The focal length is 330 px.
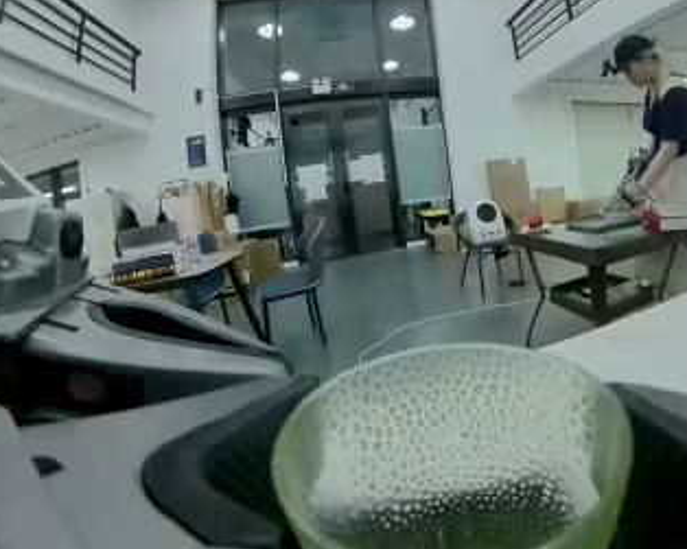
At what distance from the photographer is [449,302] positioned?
97.19 inches

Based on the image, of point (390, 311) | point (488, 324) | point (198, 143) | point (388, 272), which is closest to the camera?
point (488, 324)

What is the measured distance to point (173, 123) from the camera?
457.7 centimetres

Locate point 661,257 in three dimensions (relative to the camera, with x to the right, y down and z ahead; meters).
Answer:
(1.415, -0.037, 1.052)

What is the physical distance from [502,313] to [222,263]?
5.512ft

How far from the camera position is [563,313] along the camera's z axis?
1744 millimetres

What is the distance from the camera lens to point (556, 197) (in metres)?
4.49

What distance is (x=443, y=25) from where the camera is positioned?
408.0 centimetres

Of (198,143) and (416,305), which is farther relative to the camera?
(198,143)

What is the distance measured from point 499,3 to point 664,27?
3.07m

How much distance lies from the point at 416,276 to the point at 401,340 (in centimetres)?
146.1

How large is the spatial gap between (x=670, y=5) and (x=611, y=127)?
3.65m

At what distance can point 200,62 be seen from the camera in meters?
4.40

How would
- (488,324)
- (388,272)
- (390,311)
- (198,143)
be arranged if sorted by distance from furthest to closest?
(198,143) > (388,272) > (390,311) > (488,324)

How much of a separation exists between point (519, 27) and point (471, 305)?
14.960ft

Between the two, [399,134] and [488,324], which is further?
[399,134]

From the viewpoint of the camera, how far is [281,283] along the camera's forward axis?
92.37 inches

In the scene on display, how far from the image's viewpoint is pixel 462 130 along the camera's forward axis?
447.5 centimetres

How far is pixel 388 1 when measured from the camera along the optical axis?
14.076 ft

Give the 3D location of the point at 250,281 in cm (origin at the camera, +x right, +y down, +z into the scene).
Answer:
(-124.5, 9.7, 464.1)

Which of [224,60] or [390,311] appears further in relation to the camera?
[224,60]

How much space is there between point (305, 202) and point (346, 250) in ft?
3.18

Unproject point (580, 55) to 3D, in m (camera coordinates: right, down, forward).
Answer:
(2.523, -2.486, 2.573)
